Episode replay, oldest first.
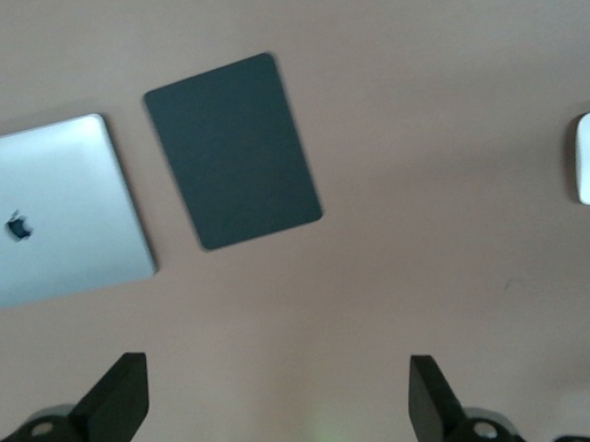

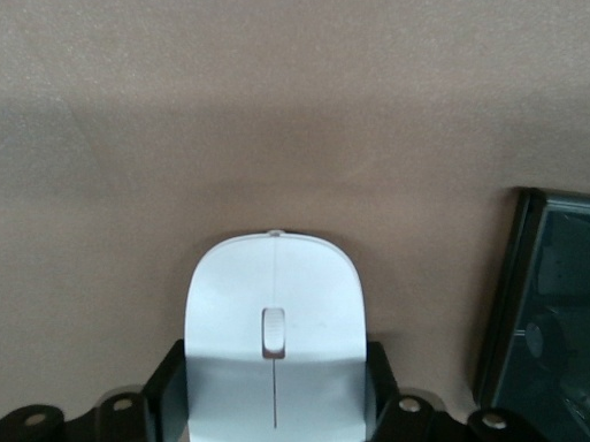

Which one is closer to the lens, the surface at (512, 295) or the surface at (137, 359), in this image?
The surface at (512, 295).

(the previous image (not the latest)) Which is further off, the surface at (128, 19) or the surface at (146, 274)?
The surface at (146, 274).

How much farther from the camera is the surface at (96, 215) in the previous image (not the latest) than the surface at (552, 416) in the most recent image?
41.2 centimetres.

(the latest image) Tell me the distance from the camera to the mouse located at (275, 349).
About 13.8 centimetres.

